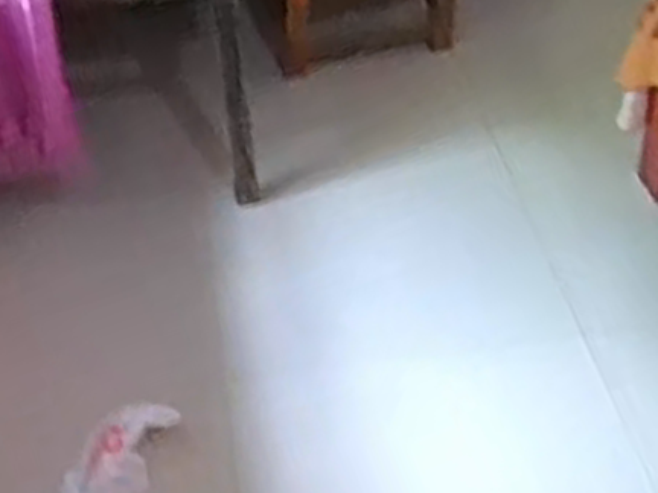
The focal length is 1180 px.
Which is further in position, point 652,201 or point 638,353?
point 652,201

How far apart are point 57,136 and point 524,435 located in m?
0.91

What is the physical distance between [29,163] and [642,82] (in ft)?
3.47

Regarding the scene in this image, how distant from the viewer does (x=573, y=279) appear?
2.03 meters

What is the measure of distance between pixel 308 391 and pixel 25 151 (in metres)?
0.67

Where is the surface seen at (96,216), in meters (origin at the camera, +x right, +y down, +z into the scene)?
(-0.473, -0.061, 2.370)

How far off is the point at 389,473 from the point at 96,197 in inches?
31.99

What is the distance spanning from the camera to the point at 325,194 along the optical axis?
88.93 inches

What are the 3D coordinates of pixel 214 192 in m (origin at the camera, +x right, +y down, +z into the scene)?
(-0.228, -0.107, 2.331)

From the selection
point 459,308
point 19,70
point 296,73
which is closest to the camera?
point 19,70

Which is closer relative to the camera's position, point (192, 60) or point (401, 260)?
point (401, 260)

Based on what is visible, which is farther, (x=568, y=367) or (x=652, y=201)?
(x=652, y=201)

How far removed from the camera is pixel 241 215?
229.0cm

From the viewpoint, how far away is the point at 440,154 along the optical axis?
2.21 metres

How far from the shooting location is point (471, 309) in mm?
2097

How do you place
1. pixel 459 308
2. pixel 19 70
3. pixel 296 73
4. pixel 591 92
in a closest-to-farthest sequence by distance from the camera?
pixel 19 70 → pixel 459 308 → pixel 591 92 → pixel 296 73

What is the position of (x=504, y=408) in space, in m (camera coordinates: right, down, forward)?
(0.286, 0.266, 1.992)

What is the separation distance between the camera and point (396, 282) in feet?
7.14

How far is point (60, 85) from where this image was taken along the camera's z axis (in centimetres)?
188.6

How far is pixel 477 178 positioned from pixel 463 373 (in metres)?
0.36

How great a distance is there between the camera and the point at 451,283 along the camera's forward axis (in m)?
2.13

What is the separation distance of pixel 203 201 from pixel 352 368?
45.6 centimetres

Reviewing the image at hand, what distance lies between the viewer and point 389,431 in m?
2.08
